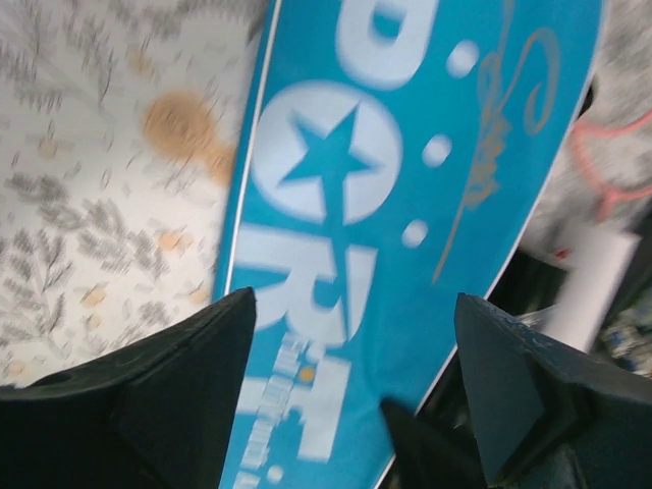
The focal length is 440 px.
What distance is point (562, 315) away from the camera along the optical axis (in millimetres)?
389

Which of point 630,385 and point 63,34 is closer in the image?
point 630,385

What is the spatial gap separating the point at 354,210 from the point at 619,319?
31.2 centimetres

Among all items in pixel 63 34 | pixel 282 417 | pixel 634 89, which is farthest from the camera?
pixel 634 89

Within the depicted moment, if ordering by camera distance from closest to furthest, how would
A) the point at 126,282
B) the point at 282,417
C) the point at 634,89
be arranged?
the point at 126,282
the point at 282,417
the point at 634,89

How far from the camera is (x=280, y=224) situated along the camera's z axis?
32.9 cm

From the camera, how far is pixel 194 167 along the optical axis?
30.9cm

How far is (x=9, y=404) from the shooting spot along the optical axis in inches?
1.97

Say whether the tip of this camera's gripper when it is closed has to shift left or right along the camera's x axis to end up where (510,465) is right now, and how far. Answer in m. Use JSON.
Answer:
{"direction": "right", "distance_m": 0.030}

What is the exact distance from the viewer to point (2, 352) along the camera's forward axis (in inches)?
11.93

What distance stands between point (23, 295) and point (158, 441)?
0.271m

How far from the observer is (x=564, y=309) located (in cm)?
38.8

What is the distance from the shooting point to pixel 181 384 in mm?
93

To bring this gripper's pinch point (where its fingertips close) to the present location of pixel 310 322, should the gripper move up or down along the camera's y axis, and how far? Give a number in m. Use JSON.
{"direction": "down", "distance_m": 0.042}

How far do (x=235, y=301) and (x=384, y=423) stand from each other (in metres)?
0.244

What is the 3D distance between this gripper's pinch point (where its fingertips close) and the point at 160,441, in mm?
79

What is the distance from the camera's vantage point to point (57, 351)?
1.028 feet

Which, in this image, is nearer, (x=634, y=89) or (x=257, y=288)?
(x=257, y=288)

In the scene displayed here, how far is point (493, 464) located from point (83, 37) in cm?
30.6

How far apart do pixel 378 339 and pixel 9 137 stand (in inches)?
11.07

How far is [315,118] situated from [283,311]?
147 millimetres

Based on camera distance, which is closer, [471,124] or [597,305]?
[471,124]

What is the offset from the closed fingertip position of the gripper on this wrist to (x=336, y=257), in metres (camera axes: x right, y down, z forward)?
(-0.001, -0.010, 0.194)

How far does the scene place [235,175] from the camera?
12.46 inches

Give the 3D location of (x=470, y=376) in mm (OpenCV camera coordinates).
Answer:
(42, 39, 124)

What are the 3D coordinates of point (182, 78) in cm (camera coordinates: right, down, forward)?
(-9.3, -10.8, 29.3)

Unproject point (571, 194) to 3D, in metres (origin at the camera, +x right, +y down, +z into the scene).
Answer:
(0.250, -0.052, 0.426)
